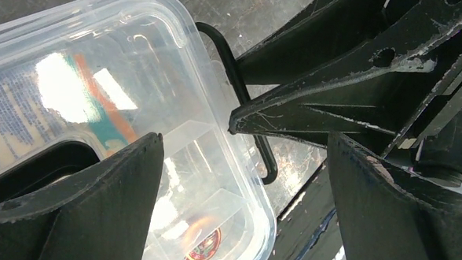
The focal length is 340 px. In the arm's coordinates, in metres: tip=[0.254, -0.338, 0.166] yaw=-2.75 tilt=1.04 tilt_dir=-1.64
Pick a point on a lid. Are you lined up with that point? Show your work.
Lid: at (89, 72)
Where the gripper would land, going straight down: (128, 121)
Offset right in the picture ≈ -0.031 m
Offset up in the picture ≈ 0.038 m
Picture right, in the arm's axes = (cos(yaw), sin(yaw)) = (cos(-2.75), sin(-2.75)) = (-0.924, -0.382)
Picture up, in the arm's axes = (-sin(yaw), cos(yaw)) = (0.382, -0.924)
Move = offset right × picture right + offset up × picture up = -0.031 × (-0.924, -0.382) + 0.038 × (0.382, -0.924) = (0.043, -0.023) m
New position = tip + move = (0.254, -0.338) + (0.043, -0.023) = (0.297, -0.361) m
Length of the move = √(0.043² + (-0.023)²) = 0.049 m
Lined up (within 0.02 m)? 0.049 ≥ 0.02, so no
